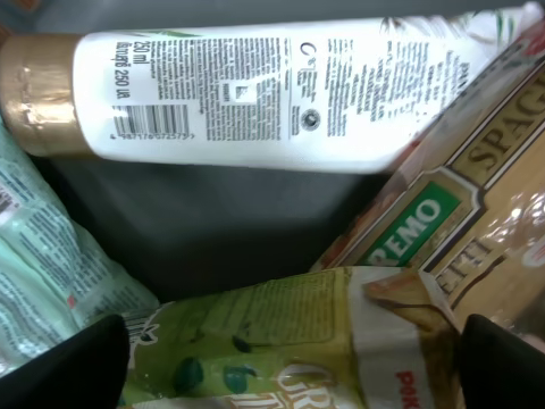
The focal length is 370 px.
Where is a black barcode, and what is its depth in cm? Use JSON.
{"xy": [142, 118], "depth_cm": 13.2}
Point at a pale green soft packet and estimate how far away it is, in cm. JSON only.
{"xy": [24, 280], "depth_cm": 15.3}
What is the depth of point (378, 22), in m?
0.144
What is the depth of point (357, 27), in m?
0.142
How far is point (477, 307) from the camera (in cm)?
12.1
